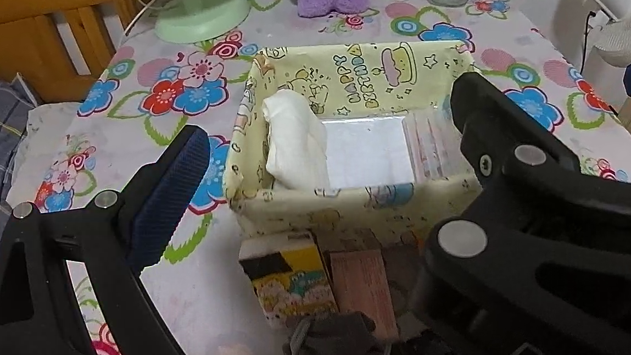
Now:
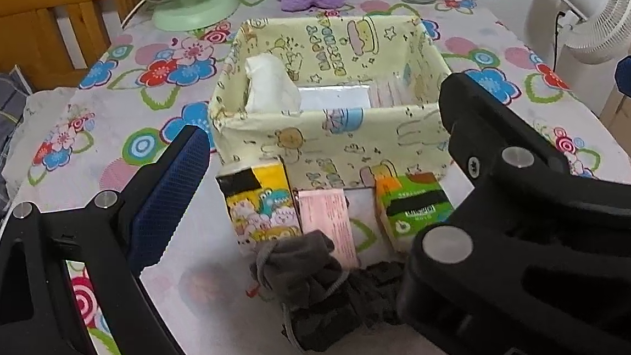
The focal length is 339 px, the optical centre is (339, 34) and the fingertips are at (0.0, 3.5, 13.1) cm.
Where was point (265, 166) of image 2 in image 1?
[296, 248]
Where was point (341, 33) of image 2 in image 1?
[375, 63]
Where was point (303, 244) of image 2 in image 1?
[342, 330]
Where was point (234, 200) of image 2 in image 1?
[261, 282]
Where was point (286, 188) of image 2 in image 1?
[320, 264]
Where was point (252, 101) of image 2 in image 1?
[274, 158]
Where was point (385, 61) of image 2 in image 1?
[424, 91]
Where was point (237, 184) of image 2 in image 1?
[264, 268]
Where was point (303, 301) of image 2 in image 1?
out of view
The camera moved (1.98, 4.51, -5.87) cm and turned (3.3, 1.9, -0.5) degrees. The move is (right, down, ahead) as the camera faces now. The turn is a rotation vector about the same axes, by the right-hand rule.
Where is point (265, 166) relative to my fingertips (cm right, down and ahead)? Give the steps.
Match in image 1: (296, 248)
Lens distortion: too large to triangulate
Depth ≈ 22.2 cm
Right of the camera ≈ -5.2 cm
Down from the camera ≈ 9.3 cm
Offset = (right, down, depth) − fingertips = (-5.2, 9.3, 22.2) − (0.0, 3.5, 13.1) = (-5.2, 5.8, 9.1) cm
Would the fingertips close on that exact spot? no
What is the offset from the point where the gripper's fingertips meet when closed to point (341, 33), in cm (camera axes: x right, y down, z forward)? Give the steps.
Match in image 1: (375, 63)
Lens distortion: small
With the camera's turn undone = (375, 63) rotated by (-3.3, -1.9, 0.5) degrees = (364, 83)
Parallax in y = 83 − 33 = 50 px
Pixels from centre = 83 − 34 = 49 px
Depth = (focal length × move down − pixels from centre × move ahead) / parallax = (339 × 4.51 − 49 × (-5.87)) / 50 = (1528.89 − (-287.63)) / 50 = 1816.52 / 50 = 36.3 cm
Right of the camera = (x − centre x) × depth / focal length = (341 − 339) × 36.3 / 339 = 0.2 cm
Down from the camera = (y − centre y) × depth / focal length = (33 − 34) × 36.3 / 339 = -0.1 cm
Offset = (right, down, depth) − fingertips = (0.2, -0.1, 36.3) − (0.0, 3.5, 13.1) = (0.2, -3.6, 23.2) cm
Would the fingertips close on that exact spot? no
